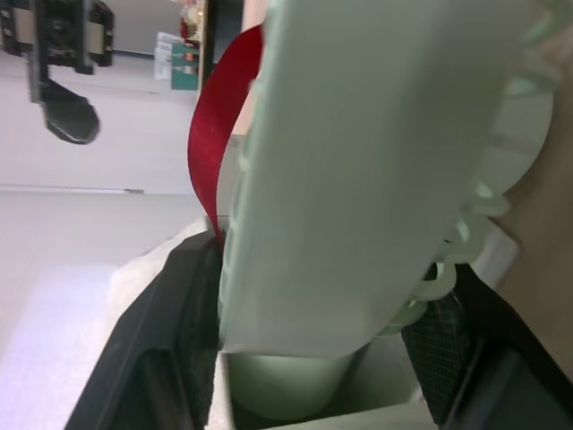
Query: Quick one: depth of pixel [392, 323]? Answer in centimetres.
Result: 6.9
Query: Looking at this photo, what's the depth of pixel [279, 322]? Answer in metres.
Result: 0.064
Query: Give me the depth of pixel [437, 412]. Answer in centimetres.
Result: 6.9
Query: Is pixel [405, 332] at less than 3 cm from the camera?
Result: no
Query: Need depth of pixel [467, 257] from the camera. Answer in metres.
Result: 0.066
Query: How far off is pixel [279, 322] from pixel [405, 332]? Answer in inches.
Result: 1.2
